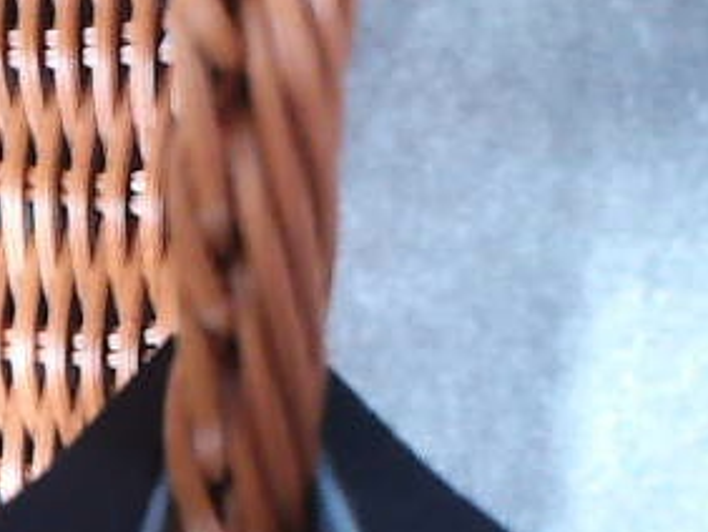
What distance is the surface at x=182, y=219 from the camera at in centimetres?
8.9 centimetres.
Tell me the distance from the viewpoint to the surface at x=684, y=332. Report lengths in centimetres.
15.3 centimetres.
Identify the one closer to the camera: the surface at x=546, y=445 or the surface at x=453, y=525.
The surface at x=453, y=525.
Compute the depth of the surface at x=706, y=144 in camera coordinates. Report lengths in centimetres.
14.4 centimetres.
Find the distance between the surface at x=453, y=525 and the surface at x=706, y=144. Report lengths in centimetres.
7.2 centimetres.
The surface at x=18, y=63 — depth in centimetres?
14.3 centimetres.
